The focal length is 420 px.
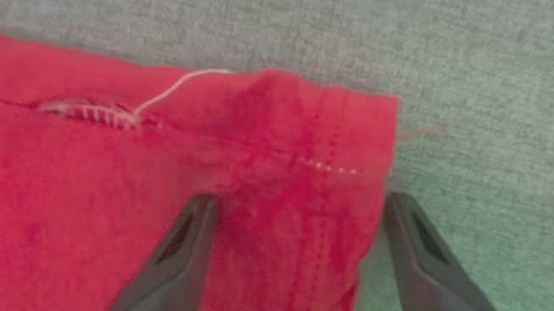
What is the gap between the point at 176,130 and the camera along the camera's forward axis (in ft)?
0.33

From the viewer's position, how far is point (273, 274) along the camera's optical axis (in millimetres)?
98

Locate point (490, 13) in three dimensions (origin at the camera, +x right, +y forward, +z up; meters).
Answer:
(0.054, 0.101, 0.036)

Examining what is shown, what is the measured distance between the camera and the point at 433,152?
0.10 m

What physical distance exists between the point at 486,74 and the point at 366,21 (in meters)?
0.03

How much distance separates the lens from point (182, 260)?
3.22 inches

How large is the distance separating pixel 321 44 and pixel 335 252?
5.0 cm

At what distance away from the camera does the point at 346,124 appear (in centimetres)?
9.5

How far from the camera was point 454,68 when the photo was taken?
0.10 m

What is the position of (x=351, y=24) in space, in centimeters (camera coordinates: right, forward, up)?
(1.9, 10.2, 3.2)

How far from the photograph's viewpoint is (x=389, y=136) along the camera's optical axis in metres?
0.10

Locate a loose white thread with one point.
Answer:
(181,84)

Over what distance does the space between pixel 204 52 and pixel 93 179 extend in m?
0.04

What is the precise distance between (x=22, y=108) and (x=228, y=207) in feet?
0.18

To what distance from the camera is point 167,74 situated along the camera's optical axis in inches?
3.96
